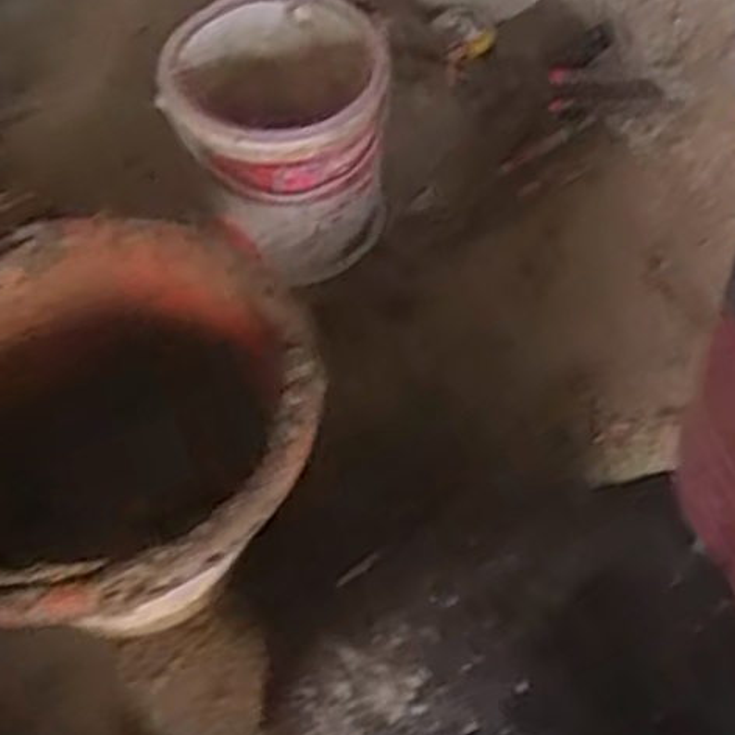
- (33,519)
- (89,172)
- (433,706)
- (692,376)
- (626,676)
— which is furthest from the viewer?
(89,172)

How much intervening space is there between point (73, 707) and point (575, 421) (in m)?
0.43

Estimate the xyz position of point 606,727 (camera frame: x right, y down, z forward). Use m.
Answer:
(0.117, 0.176, 0.520)

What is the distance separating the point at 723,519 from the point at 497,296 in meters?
0.62

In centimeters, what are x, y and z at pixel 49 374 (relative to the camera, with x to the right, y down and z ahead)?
(-21.7, 0.5, 71.8)

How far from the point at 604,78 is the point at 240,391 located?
20.48 inches

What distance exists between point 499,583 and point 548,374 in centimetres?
32.6

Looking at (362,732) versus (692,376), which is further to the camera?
(692,376)

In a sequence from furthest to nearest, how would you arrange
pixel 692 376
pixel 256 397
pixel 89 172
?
1. pixel 89 172
2. pixel 692 376
3. pixel 256 397

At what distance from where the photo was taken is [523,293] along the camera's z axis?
912 mm

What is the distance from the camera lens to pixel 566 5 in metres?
1.08

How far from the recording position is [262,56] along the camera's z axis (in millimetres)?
883

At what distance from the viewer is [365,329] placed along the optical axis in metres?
0.87

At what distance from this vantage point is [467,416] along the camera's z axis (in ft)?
2.76

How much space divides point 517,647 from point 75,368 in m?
0.36

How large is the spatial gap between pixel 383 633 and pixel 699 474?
1.078 feet

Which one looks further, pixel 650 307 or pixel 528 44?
pixel 528 44

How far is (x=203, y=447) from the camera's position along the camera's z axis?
29.63 inches

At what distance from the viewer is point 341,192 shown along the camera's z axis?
84.1 centimetres

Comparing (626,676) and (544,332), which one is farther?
(544,332)

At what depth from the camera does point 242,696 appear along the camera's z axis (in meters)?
0.74

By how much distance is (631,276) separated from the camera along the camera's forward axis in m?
0.93

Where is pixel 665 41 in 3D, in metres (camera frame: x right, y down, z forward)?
(0.307, -0.336, 1.059)
